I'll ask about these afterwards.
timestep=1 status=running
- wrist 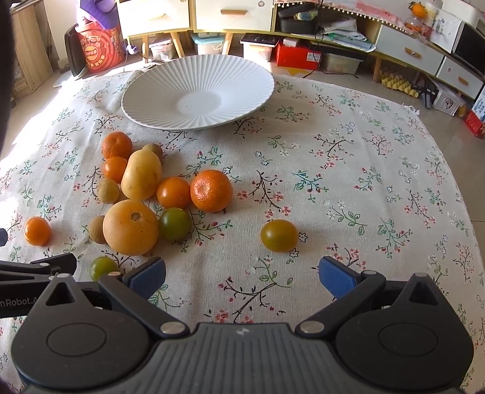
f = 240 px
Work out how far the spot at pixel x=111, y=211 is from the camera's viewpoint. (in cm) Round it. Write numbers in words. eighteen centimetres
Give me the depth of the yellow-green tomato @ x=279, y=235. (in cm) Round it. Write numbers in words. nineteen centimetres
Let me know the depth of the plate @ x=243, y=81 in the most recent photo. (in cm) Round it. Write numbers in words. thirty-two centimetres
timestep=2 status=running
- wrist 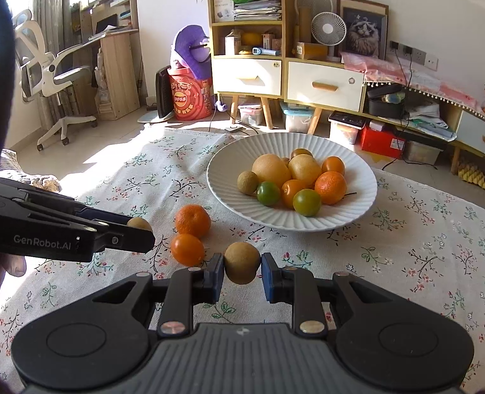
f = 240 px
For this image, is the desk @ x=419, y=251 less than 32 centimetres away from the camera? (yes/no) yes
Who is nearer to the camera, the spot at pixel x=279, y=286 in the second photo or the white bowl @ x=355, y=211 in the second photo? the spot at pixel x=279, y=286 in the second photo
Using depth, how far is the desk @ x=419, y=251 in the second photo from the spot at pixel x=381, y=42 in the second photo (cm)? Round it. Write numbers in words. one hundred twenty-two centimetres
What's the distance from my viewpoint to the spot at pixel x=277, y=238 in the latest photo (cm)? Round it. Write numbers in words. twenty-four centimetres
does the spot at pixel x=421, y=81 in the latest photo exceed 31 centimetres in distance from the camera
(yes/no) yes
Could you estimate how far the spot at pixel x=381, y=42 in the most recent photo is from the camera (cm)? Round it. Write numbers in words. eighty-eight centimetres
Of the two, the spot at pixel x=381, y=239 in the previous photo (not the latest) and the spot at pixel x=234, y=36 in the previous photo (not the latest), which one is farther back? the spot at pixel x=234, y=36 in the previous photo (not the latest)
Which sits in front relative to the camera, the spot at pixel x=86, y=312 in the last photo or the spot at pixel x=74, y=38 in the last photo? the spot at pixel x=86, y=312 in the last photo
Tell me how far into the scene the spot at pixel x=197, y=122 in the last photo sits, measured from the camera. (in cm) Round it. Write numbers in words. one hundred thirty-four centimetres
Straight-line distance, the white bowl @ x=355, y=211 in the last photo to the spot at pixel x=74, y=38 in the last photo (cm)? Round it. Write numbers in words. two hundred seventy-one centimetres
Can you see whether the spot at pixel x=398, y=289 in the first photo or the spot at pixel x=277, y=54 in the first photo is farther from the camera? the spot at pixel x=277, y=54 in the first photo
